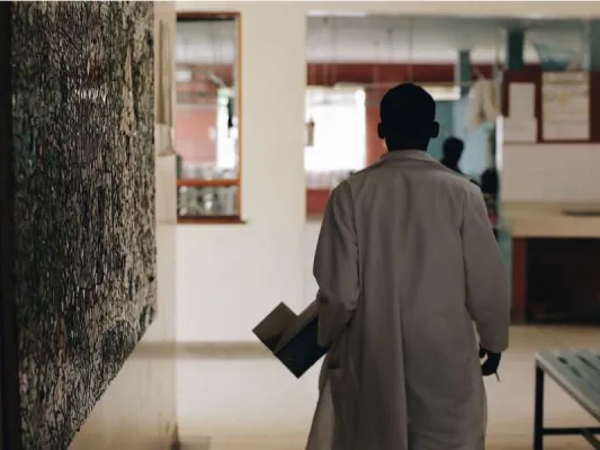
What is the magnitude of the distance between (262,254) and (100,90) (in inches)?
166

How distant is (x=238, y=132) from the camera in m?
6.18

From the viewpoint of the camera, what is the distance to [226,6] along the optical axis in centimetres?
607

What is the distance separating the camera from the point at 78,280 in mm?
1710

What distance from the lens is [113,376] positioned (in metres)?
2.15

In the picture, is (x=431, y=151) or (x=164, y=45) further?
(x=431, y=151)

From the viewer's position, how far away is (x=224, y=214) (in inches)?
246

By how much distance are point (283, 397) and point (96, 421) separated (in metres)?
3.09

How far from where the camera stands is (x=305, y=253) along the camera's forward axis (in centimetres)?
625

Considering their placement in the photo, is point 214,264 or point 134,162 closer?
point 134,162

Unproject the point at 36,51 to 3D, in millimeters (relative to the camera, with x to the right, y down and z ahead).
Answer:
(-423, -279, 1428)

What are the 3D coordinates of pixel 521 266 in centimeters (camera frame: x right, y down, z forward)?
(183, 34, 737)

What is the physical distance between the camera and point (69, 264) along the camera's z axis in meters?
1.63

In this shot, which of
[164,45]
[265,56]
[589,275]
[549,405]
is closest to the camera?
[164,45]

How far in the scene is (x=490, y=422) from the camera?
4528 mm

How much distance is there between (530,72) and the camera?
25.3 feet

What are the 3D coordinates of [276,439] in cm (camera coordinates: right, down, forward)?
(-11, 103, 428)

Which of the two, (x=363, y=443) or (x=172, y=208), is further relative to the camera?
(x=172, y=208)

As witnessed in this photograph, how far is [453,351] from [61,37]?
124 centimetres

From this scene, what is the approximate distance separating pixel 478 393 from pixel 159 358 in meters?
1.53

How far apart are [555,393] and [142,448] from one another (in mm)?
3009

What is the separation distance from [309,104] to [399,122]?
458 inches

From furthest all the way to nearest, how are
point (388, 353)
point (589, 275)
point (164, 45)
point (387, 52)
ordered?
1. point (387, 52)
2. point (589, 275)
3. point (164, 45)
4. point (388, 353)
